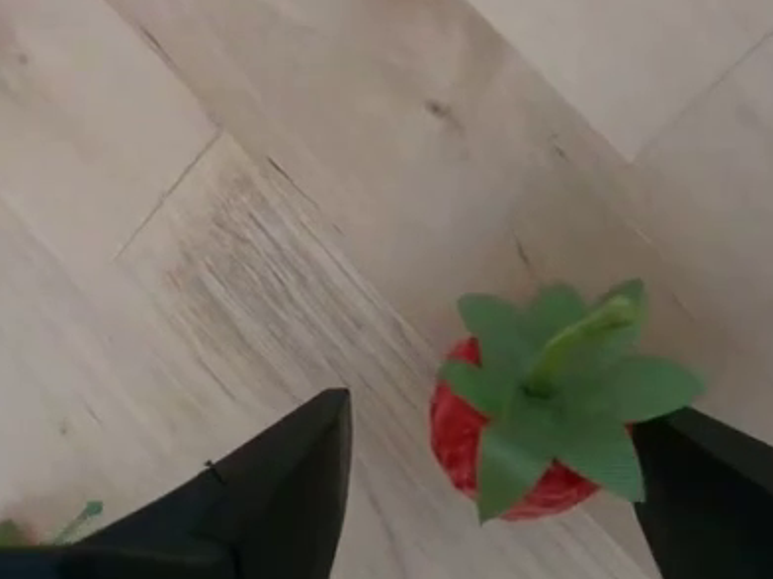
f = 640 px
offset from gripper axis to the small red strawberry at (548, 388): Right by 8 millimetres and up by 12 millimetres.
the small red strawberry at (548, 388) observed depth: 92 millimetres.
